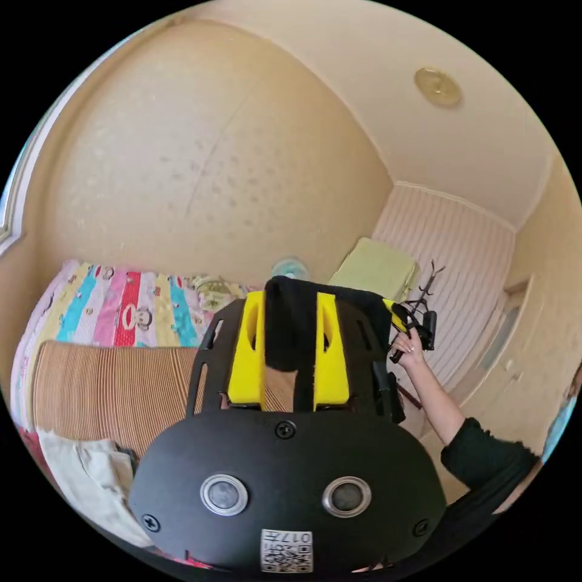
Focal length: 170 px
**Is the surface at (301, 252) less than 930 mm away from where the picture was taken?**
no

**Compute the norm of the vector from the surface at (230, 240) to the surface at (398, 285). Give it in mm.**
1951 mm

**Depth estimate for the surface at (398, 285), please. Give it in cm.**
191 cm

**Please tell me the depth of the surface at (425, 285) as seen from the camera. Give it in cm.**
190 cm

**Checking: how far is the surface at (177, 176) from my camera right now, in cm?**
84 cm

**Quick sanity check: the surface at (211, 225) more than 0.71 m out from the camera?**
yes

